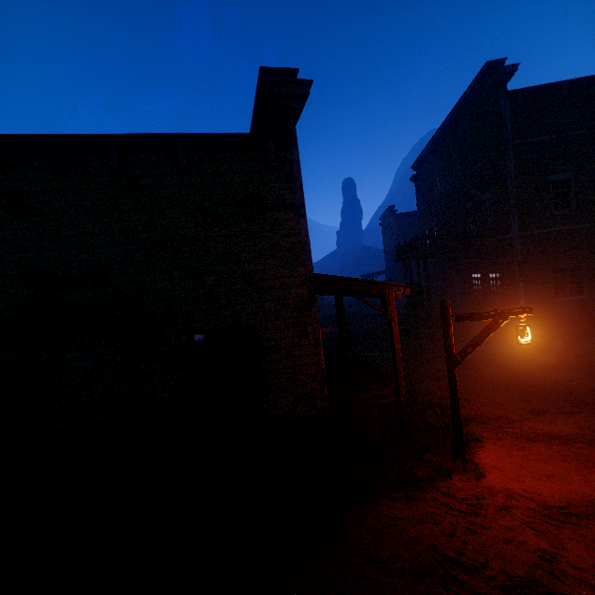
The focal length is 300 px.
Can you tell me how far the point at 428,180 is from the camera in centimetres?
2360

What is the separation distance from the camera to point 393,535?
469cm

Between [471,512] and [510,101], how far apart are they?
630 inches

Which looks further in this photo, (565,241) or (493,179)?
(493,179)

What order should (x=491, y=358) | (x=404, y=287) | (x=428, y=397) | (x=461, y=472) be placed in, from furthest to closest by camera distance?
1. (x=491, y=358)
2. (x=428, y=397)
3. (x=404, y=287)
4. (x=461, y=472)

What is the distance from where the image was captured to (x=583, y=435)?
6.59 metres

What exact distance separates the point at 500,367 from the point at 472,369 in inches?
36.8

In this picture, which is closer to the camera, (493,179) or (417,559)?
(417,559)

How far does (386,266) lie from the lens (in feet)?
164

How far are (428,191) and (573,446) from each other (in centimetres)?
2164

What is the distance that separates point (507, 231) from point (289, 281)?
503 inches

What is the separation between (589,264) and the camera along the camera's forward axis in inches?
519

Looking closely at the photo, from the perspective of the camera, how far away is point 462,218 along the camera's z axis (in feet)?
60.3

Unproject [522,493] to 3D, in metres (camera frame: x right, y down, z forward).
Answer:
(3.91, 3.39, 5.17)

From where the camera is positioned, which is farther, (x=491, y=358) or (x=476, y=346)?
(x=491, y=358)

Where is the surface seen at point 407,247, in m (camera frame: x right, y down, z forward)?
(7.46, -3.39, 20.17)

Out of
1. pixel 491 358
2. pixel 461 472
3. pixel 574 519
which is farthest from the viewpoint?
pixel 491 358

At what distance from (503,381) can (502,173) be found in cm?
972

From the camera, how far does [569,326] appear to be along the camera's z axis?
534 inches

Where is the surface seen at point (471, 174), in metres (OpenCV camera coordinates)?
(9.77, -6.87, 16.66)

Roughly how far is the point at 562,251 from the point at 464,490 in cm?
1303

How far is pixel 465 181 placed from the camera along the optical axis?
17.5 metres

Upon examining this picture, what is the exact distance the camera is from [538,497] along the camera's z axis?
5.07 meters
